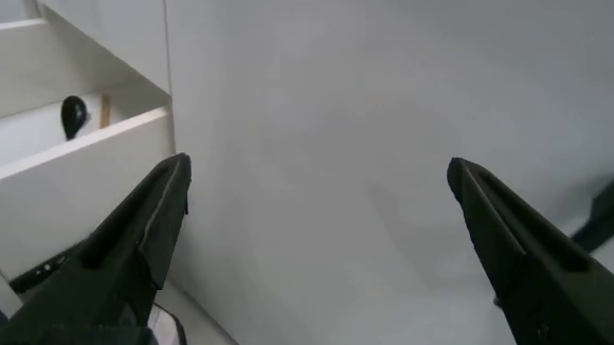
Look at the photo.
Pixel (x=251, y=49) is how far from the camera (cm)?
27.2 cm
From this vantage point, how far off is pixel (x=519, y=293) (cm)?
8.8 cm
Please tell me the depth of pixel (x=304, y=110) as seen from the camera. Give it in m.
0.270 m
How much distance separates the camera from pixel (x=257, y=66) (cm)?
27.8 cm
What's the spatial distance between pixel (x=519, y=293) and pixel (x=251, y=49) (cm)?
24.5 cm
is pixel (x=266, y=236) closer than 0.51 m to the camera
Yes
